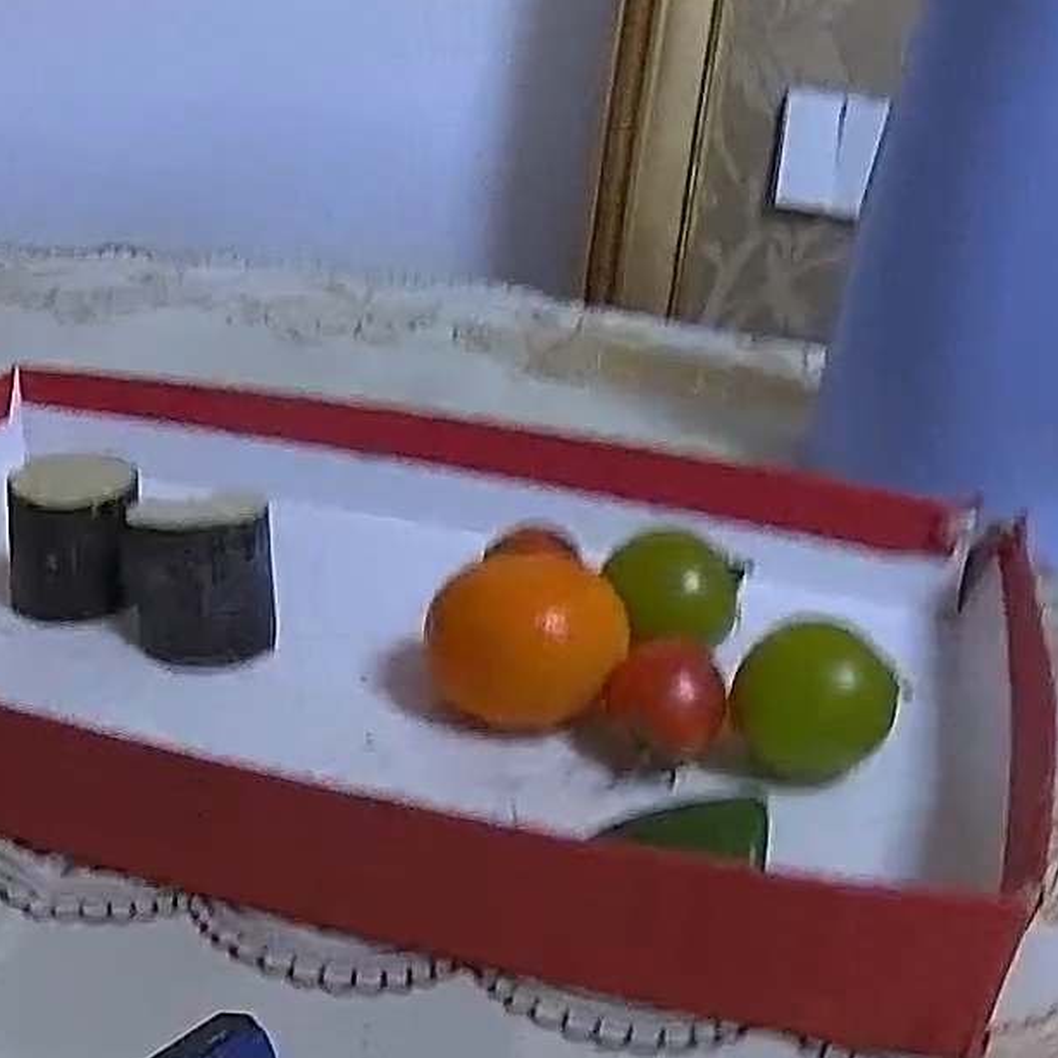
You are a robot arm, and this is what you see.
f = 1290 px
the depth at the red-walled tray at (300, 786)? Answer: 19.4 cm
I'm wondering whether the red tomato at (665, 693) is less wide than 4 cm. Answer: yes
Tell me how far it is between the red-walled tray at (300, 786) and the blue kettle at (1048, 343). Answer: 29.9 cm
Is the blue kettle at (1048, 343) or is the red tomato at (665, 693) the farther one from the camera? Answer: the blue kettle
